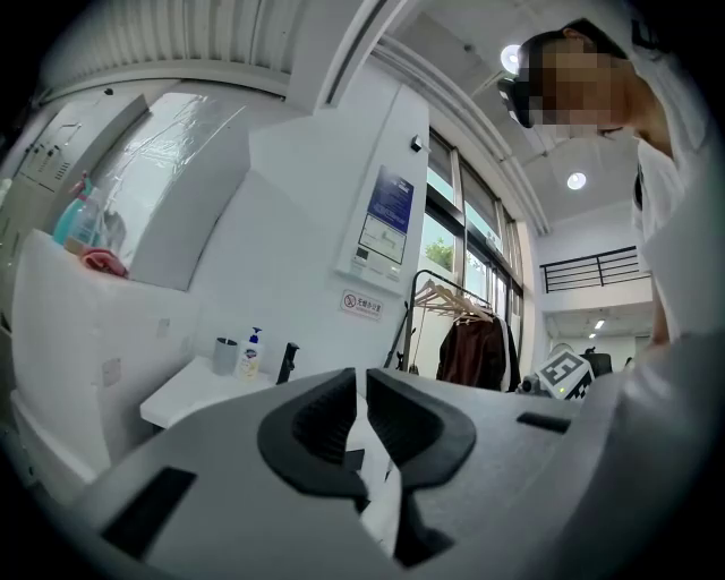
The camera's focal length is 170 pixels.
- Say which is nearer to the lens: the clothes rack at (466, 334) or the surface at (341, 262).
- The surface at (341, 262)
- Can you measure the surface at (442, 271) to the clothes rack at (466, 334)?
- 0.78 m
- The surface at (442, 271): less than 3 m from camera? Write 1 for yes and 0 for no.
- 1
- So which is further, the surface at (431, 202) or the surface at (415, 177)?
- The surface at (431, 202)
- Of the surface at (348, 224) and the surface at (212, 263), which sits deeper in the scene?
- The surface at (348, 224)
